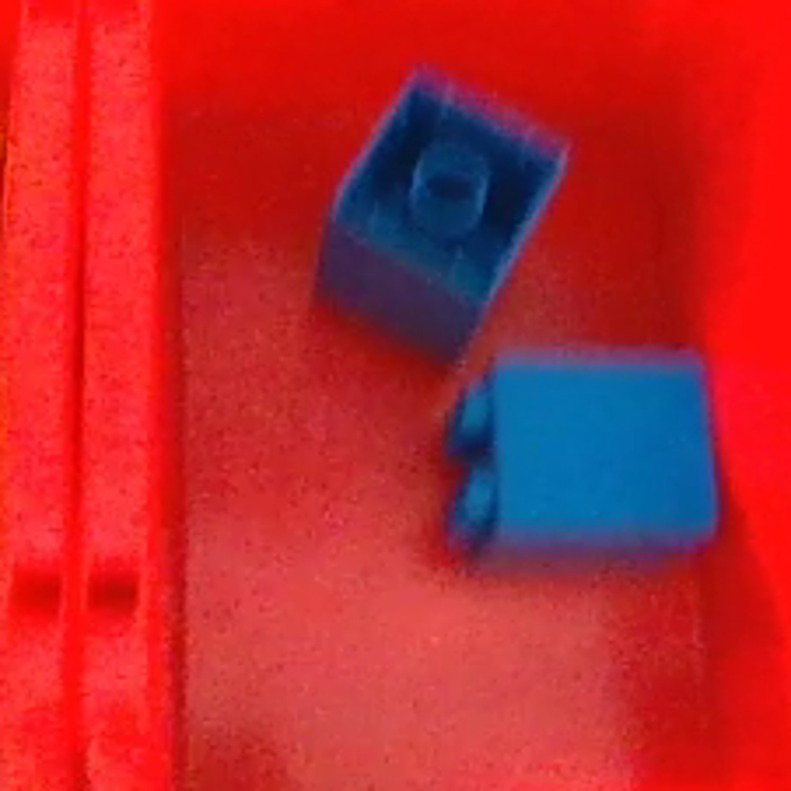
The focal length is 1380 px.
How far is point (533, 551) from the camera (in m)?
0.249
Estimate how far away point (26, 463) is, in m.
0.182
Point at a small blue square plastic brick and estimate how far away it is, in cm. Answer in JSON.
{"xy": [435, 215], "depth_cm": 23.9}
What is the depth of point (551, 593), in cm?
26.2
